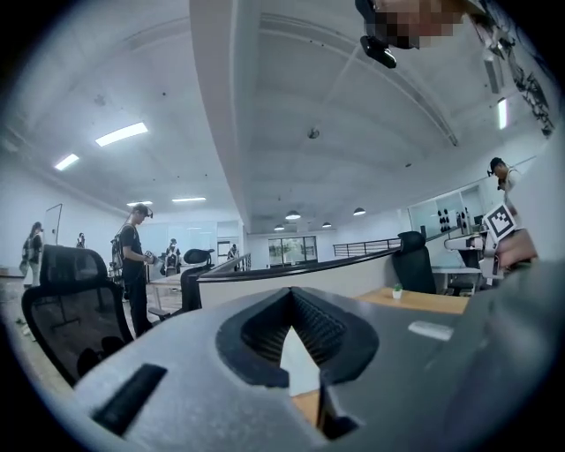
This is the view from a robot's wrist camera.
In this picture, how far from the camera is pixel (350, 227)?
651.3 centimeters

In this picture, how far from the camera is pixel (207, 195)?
424.9 centimeters

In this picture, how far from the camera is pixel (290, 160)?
354.6 centimeters

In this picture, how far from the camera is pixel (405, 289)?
75.7 centimeters

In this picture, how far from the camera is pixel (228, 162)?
141.1 centimeters

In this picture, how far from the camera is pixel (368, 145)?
297.4 centimeters

